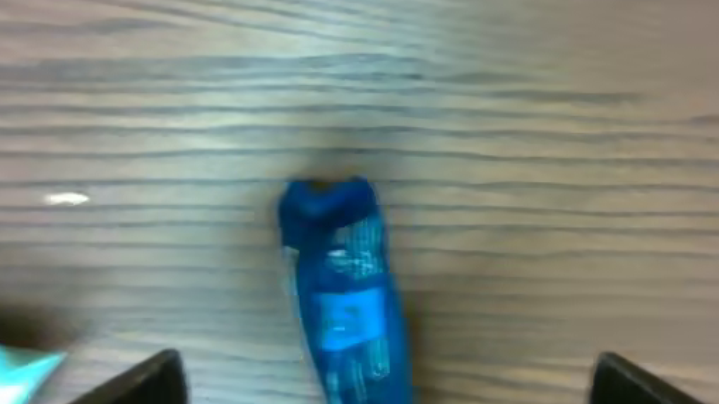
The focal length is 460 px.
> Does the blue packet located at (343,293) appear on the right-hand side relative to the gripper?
no
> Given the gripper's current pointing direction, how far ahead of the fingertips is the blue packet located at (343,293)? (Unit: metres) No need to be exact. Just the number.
0.05
